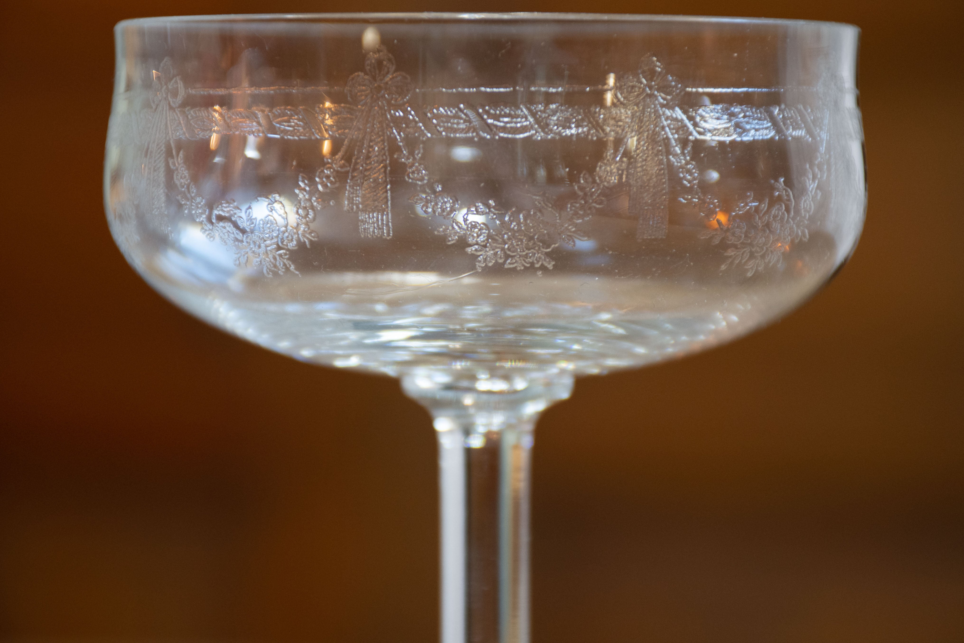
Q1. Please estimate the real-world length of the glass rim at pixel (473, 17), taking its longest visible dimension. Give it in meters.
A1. roughly 0.09 m

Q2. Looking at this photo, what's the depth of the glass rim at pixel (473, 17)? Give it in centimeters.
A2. roughly 21 cm

